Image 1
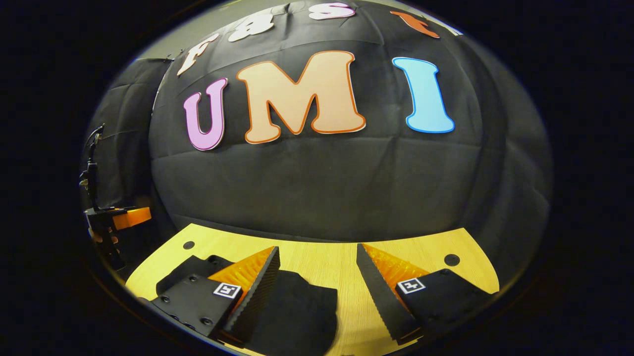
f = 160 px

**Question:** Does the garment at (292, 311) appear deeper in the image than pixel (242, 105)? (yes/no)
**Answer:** No

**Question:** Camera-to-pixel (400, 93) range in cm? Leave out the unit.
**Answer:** 31.4

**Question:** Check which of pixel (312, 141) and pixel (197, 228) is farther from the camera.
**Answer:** pixel (197, 228)

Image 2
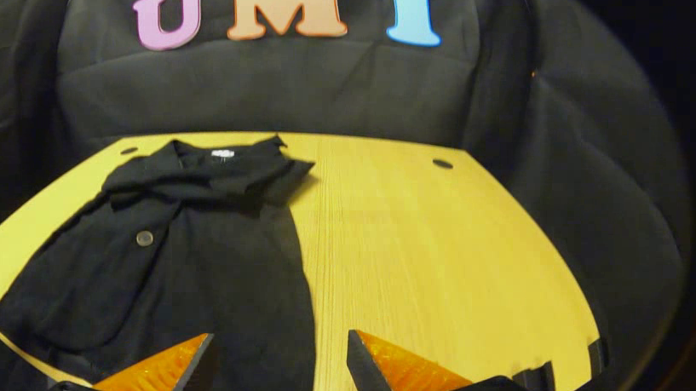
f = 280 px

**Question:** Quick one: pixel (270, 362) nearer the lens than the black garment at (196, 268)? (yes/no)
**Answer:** Yes

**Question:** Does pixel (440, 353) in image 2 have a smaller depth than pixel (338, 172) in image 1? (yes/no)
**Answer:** Yes

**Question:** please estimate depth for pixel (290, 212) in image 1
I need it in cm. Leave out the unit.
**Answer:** 53.6

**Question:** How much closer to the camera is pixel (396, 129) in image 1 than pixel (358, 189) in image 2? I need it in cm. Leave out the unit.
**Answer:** 10.5

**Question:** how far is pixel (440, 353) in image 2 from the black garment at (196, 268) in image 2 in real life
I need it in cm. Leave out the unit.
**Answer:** 25.8

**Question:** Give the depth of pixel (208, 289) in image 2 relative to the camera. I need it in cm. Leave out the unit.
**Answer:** 22.7

